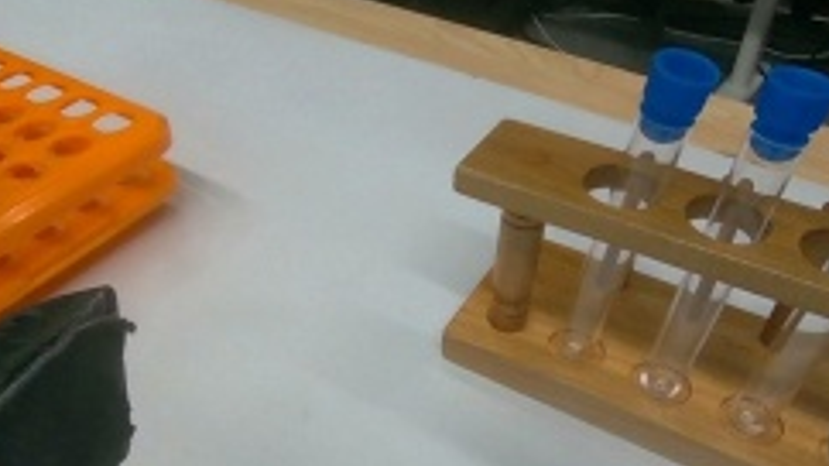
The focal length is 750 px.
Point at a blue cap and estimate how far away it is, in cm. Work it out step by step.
Position in the image: (683, 77)
Edge pixels: (670, 128), (690, 52)
Apparent size = √((690 - 670)² + (128 - 52)²) = 79 px
Actual size ≈ 1.9 cm
Distance from the camera = focal length · actual size / apparent size = 750 · 1.9 / 79 = 18.0 cm
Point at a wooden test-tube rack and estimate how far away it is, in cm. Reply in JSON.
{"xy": [532, 169], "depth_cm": 21.8}
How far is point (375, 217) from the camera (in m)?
0.340
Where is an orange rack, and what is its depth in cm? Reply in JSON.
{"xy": [29, 169], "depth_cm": 28.9}
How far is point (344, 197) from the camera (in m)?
0.352
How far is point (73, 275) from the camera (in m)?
0.312
